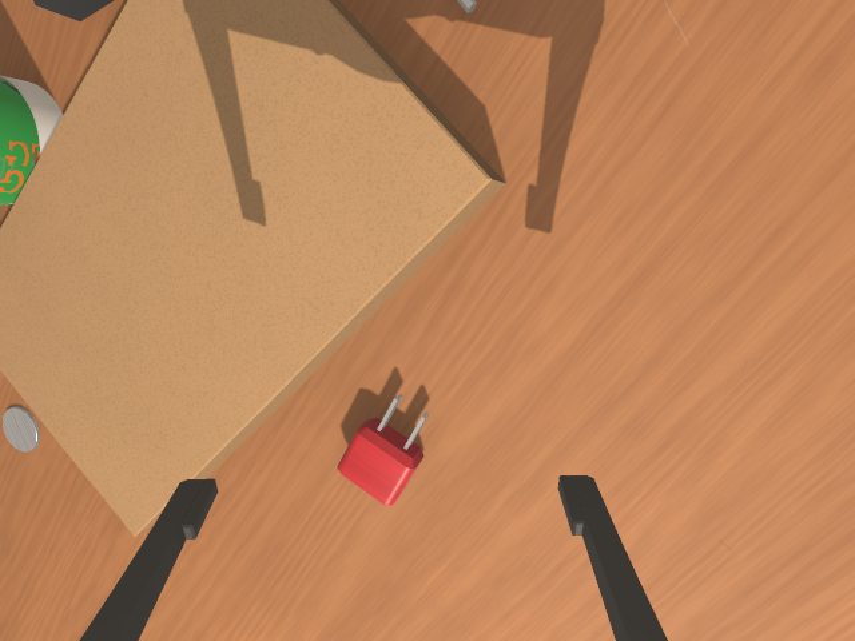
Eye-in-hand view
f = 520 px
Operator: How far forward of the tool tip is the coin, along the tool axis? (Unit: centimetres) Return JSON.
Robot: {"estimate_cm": 13.4}
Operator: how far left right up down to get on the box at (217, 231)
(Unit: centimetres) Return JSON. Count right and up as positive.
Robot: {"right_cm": -6.7, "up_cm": 3.6}
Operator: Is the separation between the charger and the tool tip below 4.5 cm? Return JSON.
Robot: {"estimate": false}
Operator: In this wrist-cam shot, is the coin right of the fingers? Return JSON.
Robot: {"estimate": false}
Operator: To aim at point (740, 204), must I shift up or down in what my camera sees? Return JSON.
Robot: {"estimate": "up"}
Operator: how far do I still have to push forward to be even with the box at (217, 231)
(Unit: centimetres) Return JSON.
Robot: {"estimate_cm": 9.0}
